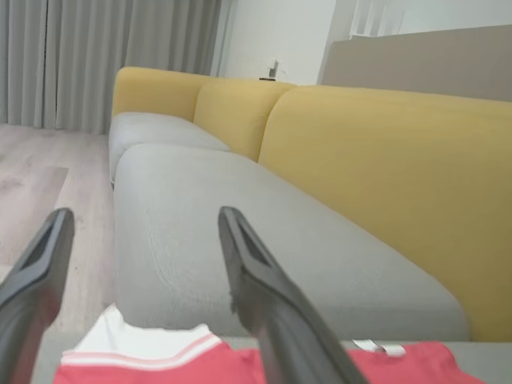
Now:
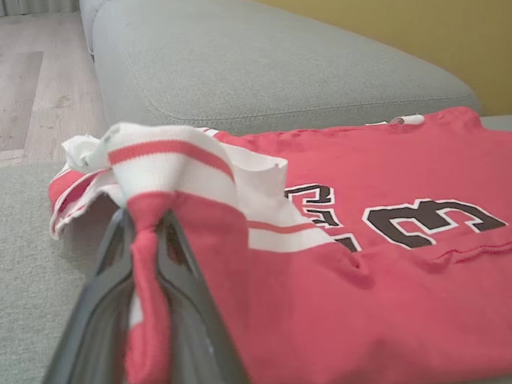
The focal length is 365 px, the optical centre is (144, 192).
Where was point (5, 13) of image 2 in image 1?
[41, 126]
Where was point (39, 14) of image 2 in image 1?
[72, 132]
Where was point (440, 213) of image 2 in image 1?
out of view
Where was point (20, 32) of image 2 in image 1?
[51, 146]
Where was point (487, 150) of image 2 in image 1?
out of view
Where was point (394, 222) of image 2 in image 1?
out of view
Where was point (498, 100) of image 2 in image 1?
[482, 313]
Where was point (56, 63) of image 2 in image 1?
[77, 182]
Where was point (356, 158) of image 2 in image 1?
out of view
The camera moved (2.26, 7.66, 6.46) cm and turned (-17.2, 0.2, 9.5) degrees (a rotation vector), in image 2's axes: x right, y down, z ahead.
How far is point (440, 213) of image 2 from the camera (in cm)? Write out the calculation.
Match in image 1: out of view, so can't triangulate
Estimated depth ≈ 21.9 cm
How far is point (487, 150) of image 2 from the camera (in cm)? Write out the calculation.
Match in image 1: out of view, so can't triangulate
Estimated depth ≈ 29.4 cm
